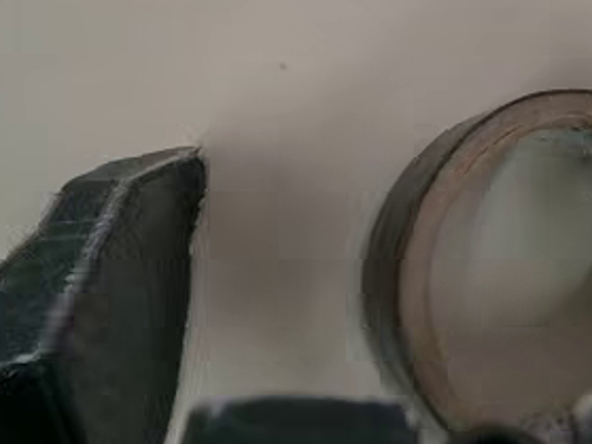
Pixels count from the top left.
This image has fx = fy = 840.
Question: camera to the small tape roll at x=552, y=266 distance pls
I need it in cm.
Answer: 11.2 centimetres.

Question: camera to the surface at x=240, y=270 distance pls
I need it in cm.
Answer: 10.7 centimetres.

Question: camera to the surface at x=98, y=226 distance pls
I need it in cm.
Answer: 7.4 centimetres.

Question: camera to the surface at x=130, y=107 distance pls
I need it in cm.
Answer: 10.3 centimetres.

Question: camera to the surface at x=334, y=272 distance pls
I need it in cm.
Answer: 11.0 centimetres.

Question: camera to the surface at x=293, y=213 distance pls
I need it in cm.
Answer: 10.8 centimetres.

